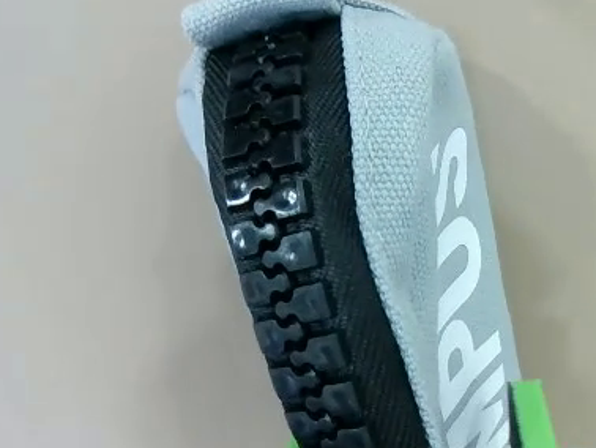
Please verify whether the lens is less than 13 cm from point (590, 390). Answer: no
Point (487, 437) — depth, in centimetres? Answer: 14.6
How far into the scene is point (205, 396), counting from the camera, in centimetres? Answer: 20.1
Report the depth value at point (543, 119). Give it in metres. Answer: 0.163
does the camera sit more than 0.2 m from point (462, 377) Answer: no
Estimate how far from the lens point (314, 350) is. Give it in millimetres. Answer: 88
